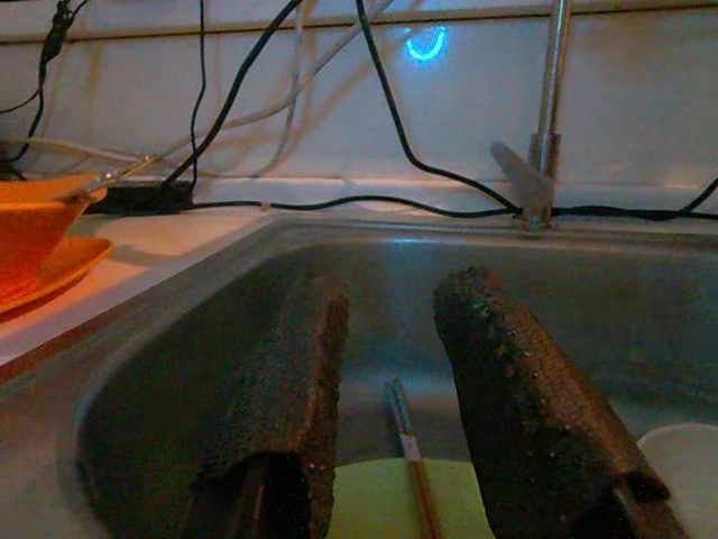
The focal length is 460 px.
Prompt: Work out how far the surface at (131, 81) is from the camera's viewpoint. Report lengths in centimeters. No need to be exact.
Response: Roughly 53 centimeters

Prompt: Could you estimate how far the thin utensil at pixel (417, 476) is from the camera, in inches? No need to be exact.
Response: Roughly 14 inches

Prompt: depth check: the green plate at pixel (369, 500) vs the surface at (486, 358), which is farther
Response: The green plate at pixel (369, 500)

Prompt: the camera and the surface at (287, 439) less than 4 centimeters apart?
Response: No

